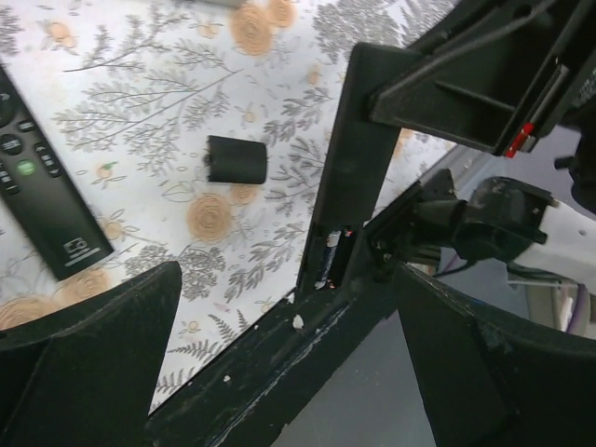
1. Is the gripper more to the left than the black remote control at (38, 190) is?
nope
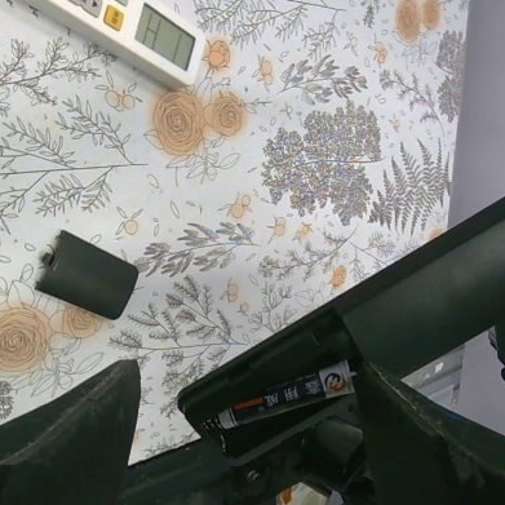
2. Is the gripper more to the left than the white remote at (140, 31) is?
nope
